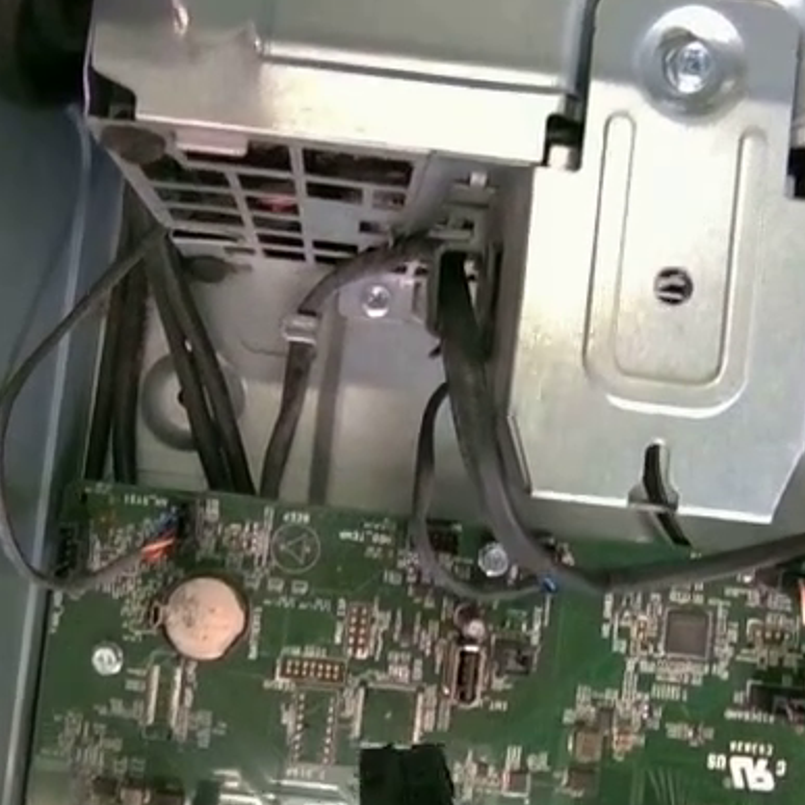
What's the distance to the silver drive cage from the camera position? 13 cm.
distance camera the round coin battery 20 cm.
Any idea how wide the round coin battery is? 2 cm.
How long would a straight line from the round coin battery at x=202, y=616 to the silver drive cage at x=666, y=288 be? 13 cm.
